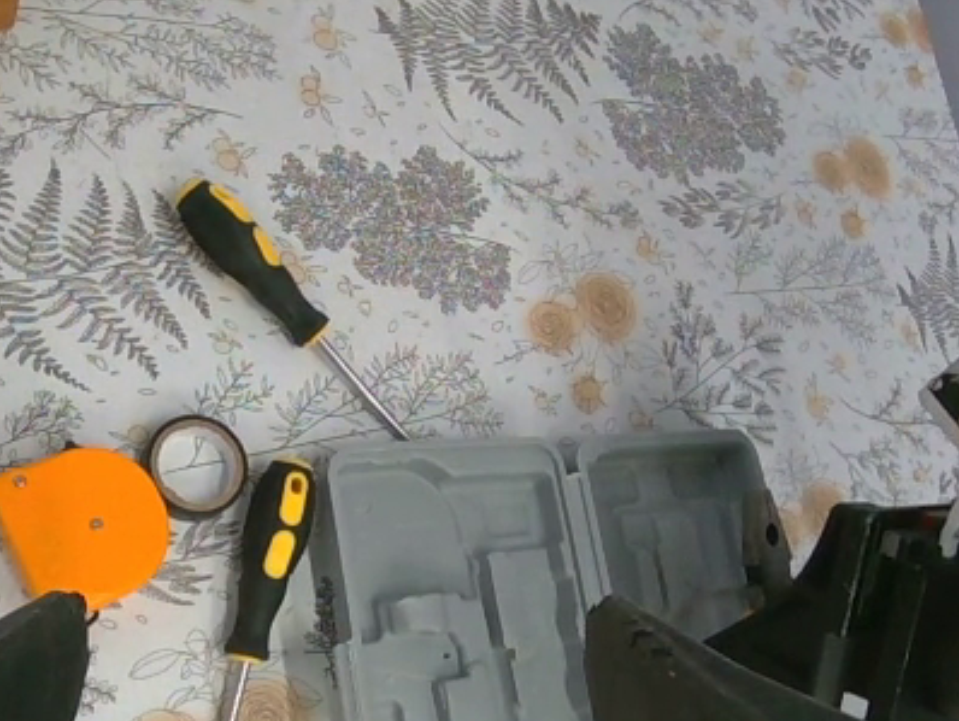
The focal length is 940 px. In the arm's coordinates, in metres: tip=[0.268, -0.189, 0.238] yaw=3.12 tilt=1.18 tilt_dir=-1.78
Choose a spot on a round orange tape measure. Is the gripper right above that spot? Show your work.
Round orange tape measure: pixel (78, 512)
Where the gripper would land: (85, 695)
Offset right in the picture ≈ -0.010 m
Offset up in the picture ≈ 0.065 m
Picture right, in the arm's axes = (cos(yaw), sin(yaw)) = (cos(3.12), sin(3.12)) = (-1.000, 0.022)
Picture up, in the arm's axes = (-sin(yaw), cos(yaw)) = (-0.022, -1.000)
Move = offset right × picture right + offset up × picture up = -0.010 × (-1.000, 0.022) + 0.065 × (-0.022, -1.000) = (0.009, -0.065) m
Goal = tip + move = (0.268, -0.189) + (0.009, -0.065) = (0.277, -0.254) m
Distance to move = √(0.009² + (-0.065)²) = 0.066 m
Lined up (within 0.02 m)? 0.066 ≥ 0.02, so no
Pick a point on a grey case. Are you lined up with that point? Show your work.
Grey case: pixel (471, 558)
Where the gripper would land: (85, 695)
Offset right in the picture ≈ 0.163 m
Offset up in the picture ≈ 0.066 m
Picture right, in the arm's axes = (cos(yaw), sin(yaw)) = (cos(3.12), sin(3.12)) = (-1.000, 0.022)
Picture up, in the arm's axes = (-sin(yaw), cos(yaw)) = (-0.022, -1.000)
Move = offset right × picture right + offset up × picture up = 0.163 × (-1.000, 0.022) + 0.066 × (-0.022, -1.000) = (-0.164, -0.062) m
Goal = tip + move = (0.268, -0.189) + (-0.164, -0.062) = (0.104, -0.251) m
Distance to move = √((-0.164)² + (-0.062)²) = 0.175 m
Lined up (within 0.02 m)? 0.175 ≥ 0.02, so no
